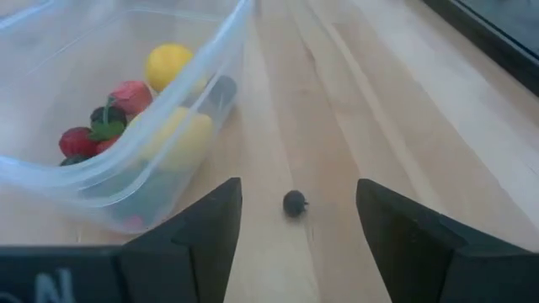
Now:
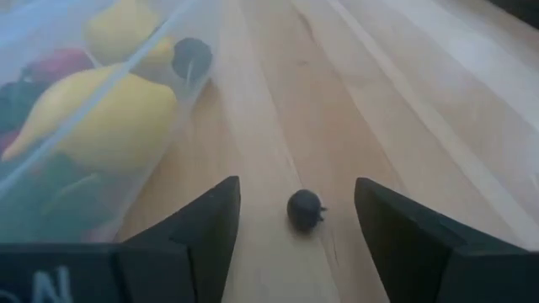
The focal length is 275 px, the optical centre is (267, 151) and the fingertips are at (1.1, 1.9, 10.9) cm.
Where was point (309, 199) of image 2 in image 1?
[297, 197]
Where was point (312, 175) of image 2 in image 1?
[302, 180]
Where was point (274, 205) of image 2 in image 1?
[273, 201]
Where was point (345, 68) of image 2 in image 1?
[337, 99]
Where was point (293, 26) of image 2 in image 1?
[301, 61]
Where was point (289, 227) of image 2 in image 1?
[283, 216]
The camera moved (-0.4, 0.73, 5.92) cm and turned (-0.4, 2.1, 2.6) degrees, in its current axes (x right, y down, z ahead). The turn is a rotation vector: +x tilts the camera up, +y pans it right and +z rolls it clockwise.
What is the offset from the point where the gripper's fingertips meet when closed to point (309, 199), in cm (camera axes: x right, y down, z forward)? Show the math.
In image 1: (297, 197)
Lens distortion: small
With the camera's turn undone = (297, 197) rotated by (0.4, -2.1, -2.6) degrees = (289, 194)
Disparity in x = 289 − 309 = -20 px
Pixels from centre = 289 − 267 = 22 px
Depth = (focal length × move right − pixels from centre × move ahead) / disparity = (275 × (-0.4) − 22 × 5.92) / (-20) = (-110 − 130.24) / (-20) = -240.24 / (-20) = 12.0 cm
Right of the camera = (x − centre x) × depth / focal length = (309 − 267) × 12.0 / 275 = 1.8 cm
Down from the camera = (y − centre y) × depth / focal length = (199 − 151) × 12.0 / 275 = 2.1 cm
From the fingertips = (right, down, depth) − fingertips = (1.8, 2.1, 12.0) − (1.1, 1.9, 10.9) = (0.7, 0.2, 1.1) cm
Between the fingers? maybe
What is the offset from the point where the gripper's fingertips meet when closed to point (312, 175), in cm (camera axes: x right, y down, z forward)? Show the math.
In image 1: (302, 180)
Lens distortion: small
With the camera's turn undone = (302, 180) rotated by (0.4, -2.1, -2.6) degrees = (293, 177)
Disparity in x = 293 − 312 = -19 px
Pixels from centre = 293 − 267 = 26 px
Depth = (focal length × move right − pixels from centre × move ahead) / disparity = (275 × (-0.4) − 26 × 5.92) / (-19) = (-110 − 153.92) / (-19) = -263.92 / (-19) = 13.9 cm
Right of the camera = (x − centre x) × depth / focal length = (312 − 267) × 13.9 / 275 = 2.3 cm
Down from the camera = (y − centre y) × depth / focal length = (175 − 151) × 13.9 / 275 = 1.2 cm
From the fingertips = (right, down, depth) − fingertips = (2.3, 1.2, 13.9) − (1.1, 1.9, 10.9) = (1.2, -0.7, 3.0) cm
Between the fingers? no
